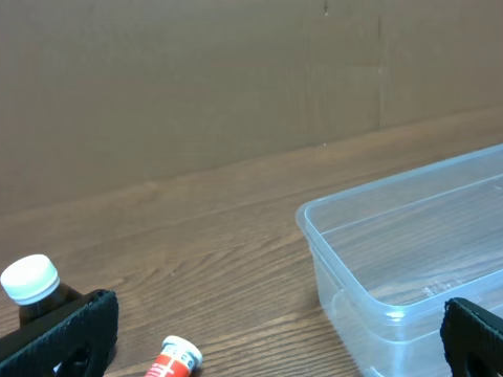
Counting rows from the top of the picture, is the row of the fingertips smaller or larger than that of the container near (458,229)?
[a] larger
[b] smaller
[a]
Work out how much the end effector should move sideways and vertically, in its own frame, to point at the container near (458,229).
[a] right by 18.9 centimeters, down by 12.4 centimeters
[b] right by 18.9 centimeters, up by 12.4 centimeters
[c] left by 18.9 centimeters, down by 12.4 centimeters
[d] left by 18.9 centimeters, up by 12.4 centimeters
[a]
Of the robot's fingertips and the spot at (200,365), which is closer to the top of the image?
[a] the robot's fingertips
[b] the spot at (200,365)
[a]
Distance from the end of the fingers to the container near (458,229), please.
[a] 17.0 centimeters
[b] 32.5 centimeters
[b]
